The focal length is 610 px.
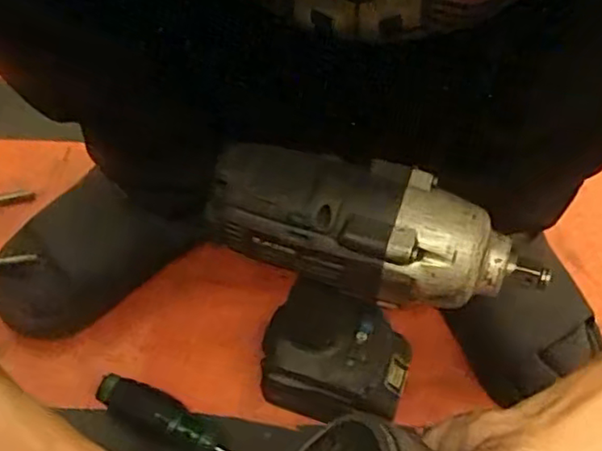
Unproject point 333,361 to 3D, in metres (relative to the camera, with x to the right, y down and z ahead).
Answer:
(0.025, 0.102, 0.455)

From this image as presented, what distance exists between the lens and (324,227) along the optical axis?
31.4 centimetres

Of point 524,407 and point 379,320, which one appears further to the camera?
point 379,320

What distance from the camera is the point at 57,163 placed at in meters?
0.66

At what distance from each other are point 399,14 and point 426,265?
0.12 metres

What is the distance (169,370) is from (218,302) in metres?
0.07

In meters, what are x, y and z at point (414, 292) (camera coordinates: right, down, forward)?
(0.059, 0.035, 0.314)

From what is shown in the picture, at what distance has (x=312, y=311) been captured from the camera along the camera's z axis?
0.47 m

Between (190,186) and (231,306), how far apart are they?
14.3 cm

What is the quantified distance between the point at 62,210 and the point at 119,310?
103 mm

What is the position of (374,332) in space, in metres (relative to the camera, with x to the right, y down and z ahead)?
(0.056, 0.083, 0.466)

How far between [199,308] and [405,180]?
0.29 metres

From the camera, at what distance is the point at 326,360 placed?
17.92 inches

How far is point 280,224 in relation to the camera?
1.042 ft

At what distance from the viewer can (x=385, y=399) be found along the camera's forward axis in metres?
0.47

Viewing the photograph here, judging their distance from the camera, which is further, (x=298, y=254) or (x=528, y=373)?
(x=528, y=373)

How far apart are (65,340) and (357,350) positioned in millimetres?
263

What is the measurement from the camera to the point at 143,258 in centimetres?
57.2

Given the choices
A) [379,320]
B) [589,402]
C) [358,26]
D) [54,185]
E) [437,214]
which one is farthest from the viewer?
[54,185]

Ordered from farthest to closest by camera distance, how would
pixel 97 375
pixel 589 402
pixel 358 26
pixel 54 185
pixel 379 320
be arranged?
pixel 54 185 → pixel 97 375 → pixel 379 320 → pixel 358 26 → pixel 589 402

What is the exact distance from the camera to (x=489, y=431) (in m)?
0.25

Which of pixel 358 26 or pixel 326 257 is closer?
pixel 358 26

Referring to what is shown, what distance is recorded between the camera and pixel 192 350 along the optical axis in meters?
0.54
